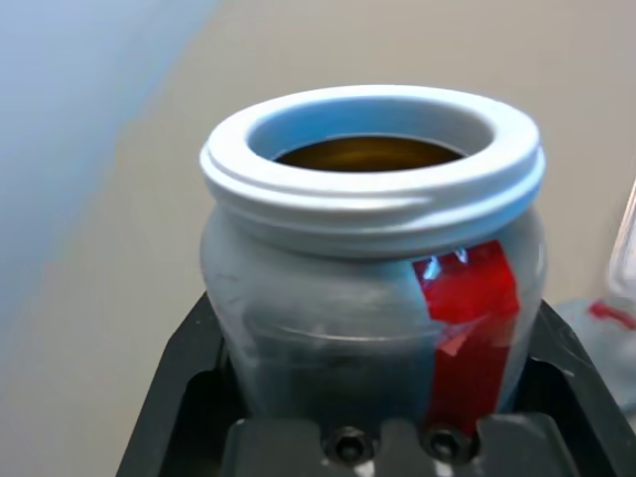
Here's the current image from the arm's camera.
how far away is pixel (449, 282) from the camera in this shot 6.5 centimeters.
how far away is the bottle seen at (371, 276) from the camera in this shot 6.5 centimeters.
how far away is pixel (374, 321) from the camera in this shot 6.4 centimeters.
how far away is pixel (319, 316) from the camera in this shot 6.5 centimeters.
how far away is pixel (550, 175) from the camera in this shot 24.4 centimeters.
